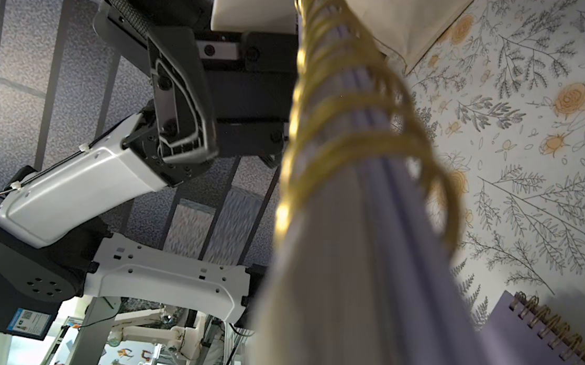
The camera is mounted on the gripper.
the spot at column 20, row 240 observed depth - 40 cm
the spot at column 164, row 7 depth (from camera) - 25 cm
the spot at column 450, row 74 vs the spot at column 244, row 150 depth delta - 23 cm
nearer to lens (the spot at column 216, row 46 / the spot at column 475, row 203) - the spot at column 216, row 46
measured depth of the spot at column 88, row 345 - 99 cm
